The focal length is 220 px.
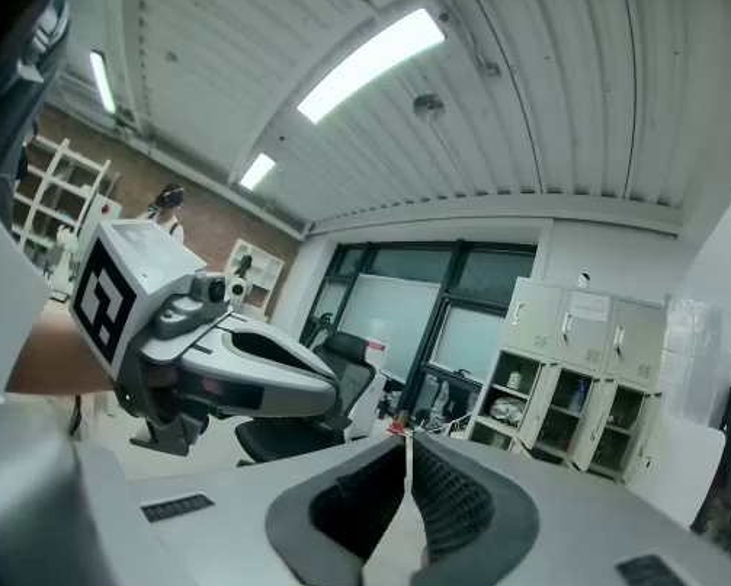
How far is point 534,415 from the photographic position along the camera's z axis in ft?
2.431

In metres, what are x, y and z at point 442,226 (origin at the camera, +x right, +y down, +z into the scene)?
(0.875, -0.804, 2.451)

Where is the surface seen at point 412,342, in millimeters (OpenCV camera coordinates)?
(546, 586, 2520)

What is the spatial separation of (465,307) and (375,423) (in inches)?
62.60

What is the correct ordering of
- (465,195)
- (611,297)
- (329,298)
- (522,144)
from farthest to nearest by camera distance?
(329,298) → (465,195) → (522,144) → (611,297)

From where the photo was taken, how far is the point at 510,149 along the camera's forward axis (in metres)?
1.441

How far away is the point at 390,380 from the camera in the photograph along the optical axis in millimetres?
2569

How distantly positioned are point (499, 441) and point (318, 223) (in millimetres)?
4819

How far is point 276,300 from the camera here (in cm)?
492.8

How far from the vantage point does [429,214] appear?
8.419ft

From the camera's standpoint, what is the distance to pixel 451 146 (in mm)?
1740

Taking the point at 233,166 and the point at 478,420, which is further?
the point at 233,166

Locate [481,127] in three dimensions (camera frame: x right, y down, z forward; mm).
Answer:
(846, -1360, 1415)

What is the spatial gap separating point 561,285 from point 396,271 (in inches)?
94.38

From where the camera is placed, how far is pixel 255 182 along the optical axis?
3054mm

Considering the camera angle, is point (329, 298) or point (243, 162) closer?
point (243, 162)

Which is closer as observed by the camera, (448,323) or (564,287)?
(564,287)

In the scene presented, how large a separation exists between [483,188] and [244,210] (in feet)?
14.261

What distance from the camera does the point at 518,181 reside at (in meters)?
1.665

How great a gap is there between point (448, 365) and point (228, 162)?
4647 mm

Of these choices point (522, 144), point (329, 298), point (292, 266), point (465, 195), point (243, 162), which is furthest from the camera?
point (292, 266)

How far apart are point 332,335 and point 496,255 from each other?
1981 mm

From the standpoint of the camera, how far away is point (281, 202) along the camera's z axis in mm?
4453
